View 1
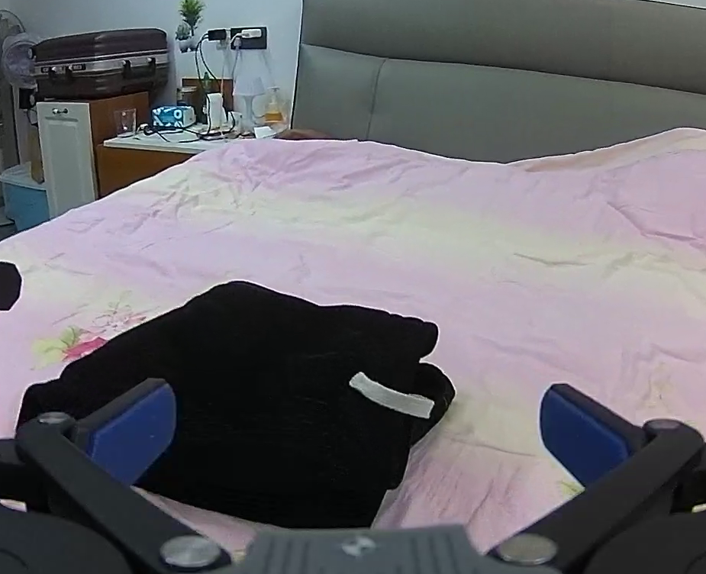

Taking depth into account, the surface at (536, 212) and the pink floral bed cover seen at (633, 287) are 30.2 cm apart.
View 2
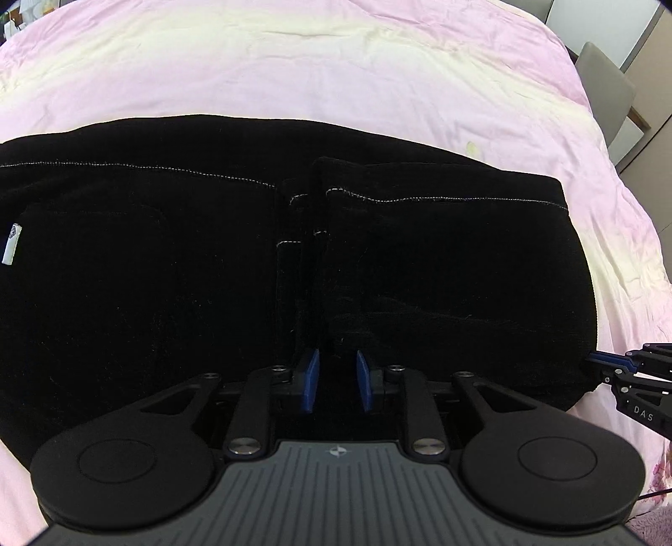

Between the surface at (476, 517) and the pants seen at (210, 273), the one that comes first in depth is the surface at (476, 517).
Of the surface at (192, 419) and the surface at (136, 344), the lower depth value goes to the surface at (192, 419).
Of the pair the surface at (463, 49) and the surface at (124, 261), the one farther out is the surface at (463, 49).
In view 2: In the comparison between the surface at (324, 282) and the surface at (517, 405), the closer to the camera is the surface at (517, 405).
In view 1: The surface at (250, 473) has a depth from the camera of 40.6 cm.
